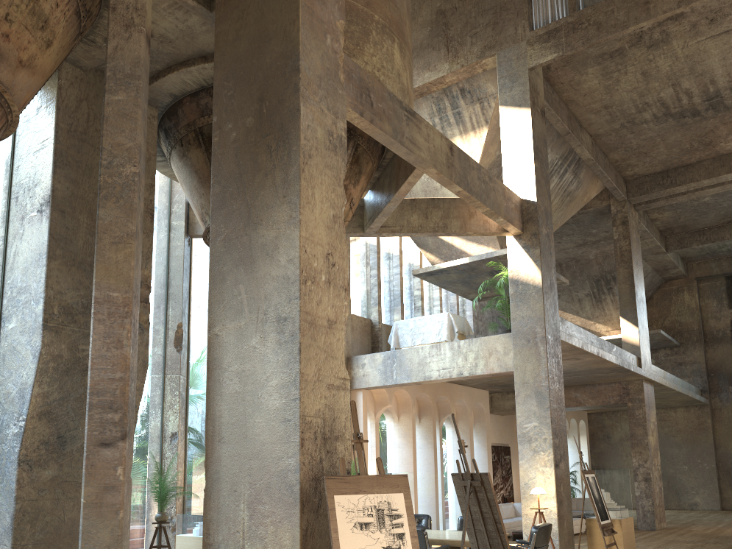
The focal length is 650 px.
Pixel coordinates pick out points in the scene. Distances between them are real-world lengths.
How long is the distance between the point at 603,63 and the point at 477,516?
33.9 feet

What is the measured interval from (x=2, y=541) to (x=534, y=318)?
845 centimetres

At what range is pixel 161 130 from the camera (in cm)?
926

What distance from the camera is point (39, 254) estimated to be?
729 cm

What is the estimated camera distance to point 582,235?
818 inches

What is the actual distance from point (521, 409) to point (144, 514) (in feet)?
115

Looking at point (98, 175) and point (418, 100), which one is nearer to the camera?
point (98, 175)

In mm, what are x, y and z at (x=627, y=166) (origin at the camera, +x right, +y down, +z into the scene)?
(6863, -2781, 17531)

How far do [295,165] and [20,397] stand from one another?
4168mm

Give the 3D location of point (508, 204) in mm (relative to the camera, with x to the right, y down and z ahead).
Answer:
(2433, -1164, 11308)

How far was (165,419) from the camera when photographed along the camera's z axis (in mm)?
10338

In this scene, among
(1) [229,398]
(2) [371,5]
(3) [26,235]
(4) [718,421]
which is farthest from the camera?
(4) [718,421]

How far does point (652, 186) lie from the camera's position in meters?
17.9

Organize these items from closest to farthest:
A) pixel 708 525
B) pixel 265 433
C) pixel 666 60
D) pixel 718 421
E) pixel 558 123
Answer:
pixel 265 433, pixel 666 60, pixel 558 123, pixel 708 525, pixel 718 421

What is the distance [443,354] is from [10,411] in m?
7.73

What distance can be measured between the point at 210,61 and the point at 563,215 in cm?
1206

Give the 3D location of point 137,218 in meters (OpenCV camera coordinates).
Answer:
(-1.99, -0.48, 5.76)

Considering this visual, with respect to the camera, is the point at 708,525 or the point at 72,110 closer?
the point at 72,110

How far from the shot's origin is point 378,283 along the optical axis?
1525 cm

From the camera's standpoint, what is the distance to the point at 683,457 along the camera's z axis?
77.7 ft

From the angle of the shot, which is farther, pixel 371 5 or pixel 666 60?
pixel 666 60

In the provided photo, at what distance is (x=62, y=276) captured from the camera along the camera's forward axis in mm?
7257

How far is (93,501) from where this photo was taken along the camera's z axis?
4.93 metres
